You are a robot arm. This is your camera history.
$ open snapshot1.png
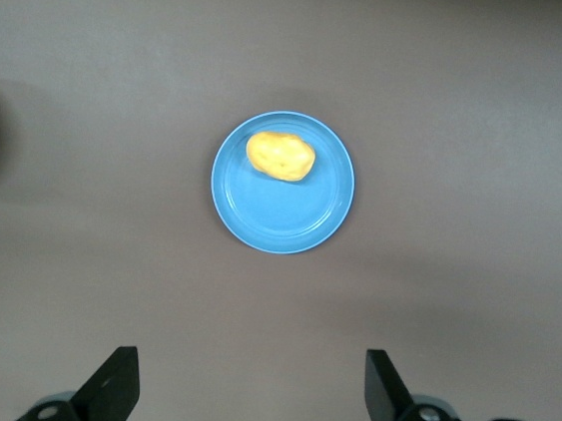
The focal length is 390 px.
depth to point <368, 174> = 554 mm
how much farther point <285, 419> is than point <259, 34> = 84 mm
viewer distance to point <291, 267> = 577 mm
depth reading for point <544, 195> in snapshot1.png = 553 mm
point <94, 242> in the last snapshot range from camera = 581 mm
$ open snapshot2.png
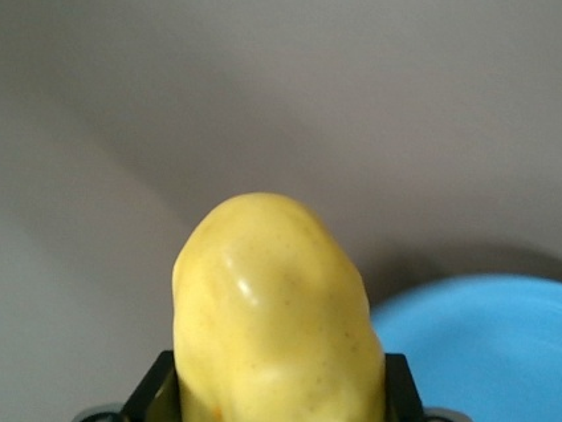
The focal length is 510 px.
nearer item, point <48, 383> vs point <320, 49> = point <320, 49>
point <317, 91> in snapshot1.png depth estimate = 540 mm
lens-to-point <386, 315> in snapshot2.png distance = 259 mm
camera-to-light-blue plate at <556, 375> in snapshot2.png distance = 246 mm
